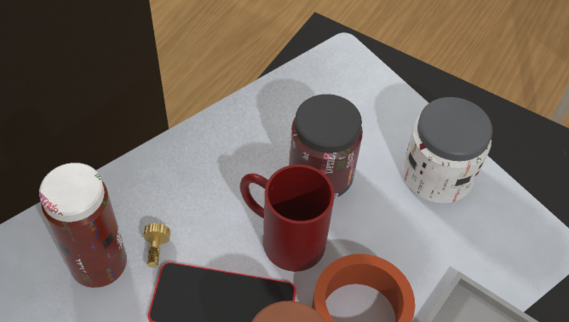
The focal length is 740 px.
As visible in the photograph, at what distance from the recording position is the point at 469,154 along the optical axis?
2.510 feet

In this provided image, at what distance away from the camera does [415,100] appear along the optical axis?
3.039ft

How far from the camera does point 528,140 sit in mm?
898

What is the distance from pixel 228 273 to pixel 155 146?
7.59 inches

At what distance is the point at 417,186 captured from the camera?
0.83 m

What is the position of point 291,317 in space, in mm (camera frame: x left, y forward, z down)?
(-6, 623, 131)

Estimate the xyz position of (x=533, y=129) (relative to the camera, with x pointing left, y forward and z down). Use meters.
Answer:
(-0.303, 0.908, -0.039)

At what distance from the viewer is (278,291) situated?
76.5cm

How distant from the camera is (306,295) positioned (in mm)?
773

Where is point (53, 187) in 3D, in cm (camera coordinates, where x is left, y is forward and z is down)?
(20.8, 65.7, 2.4)

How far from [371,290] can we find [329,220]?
0.10 meters

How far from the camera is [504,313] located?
767 mm

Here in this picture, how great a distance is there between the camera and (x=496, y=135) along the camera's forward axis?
0.90 m

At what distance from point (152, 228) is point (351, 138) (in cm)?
23.0

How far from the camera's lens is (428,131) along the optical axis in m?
0.78
